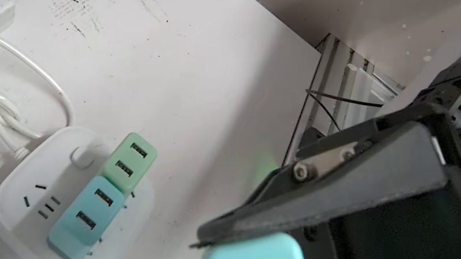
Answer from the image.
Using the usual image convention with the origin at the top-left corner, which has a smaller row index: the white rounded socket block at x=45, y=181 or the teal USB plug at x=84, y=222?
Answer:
the white rounded socket block
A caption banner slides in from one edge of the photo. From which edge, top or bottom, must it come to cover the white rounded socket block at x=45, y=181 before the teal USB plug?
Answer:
top
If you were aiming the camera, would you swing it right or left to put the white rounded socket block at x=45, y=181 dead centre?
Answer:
left
